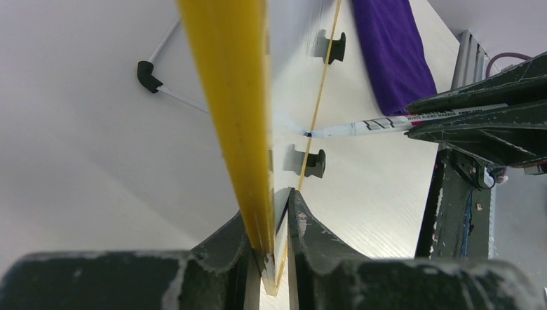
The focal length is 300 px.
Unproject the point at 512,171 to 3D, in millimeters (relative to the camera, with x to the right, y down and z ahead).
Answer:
(456, 31, 563)

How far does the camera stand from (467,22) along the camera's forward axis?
0.647m

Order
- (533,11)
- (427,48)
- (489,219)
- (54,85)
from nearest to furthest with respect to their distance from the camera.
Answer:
(54,85) < (489,219) < (427,48) < (533,11)

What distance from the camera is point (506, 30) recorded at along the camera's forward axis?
24.84 inches

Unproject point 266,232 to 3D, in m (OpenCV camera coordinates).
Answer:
(-0.002, 0.021, 0.083)

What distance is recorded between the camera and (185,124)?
23.9 cm

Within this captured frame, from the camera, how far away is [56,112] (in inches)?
7.68

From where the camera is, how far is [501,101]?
17.1 centimetres

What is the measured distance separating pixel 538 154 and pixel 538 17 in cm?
60.9

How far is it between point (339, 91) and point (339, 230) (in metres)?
0.160

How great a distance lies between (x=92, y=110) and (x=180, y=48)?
9.0 centimetres

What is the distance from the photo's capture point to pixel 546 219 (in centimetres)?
57.4

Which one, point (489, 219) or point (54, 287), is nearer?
point (54, 287)

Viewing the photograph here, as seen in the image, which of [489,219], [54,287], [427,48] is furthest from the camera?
[427,48]

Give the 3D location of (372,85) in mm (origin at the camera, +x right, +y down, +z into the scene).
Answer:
(127, -90, 388)

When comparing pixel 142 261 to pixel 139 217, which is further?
pixel 139 217

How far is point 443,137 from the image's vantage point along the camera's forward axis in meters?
0.193

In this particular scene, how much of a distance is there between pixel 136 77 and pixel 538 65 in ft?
0.846

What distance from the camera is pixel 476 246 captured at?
1.313ft

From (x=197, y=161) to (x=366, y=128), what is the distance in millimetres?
127

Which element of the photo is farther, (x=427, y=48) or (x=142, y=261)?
(x=427, y=48)

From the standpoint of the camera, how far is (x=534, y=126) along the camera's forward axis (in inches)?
6.24

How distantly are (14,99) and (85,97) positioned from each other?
0.123 feet
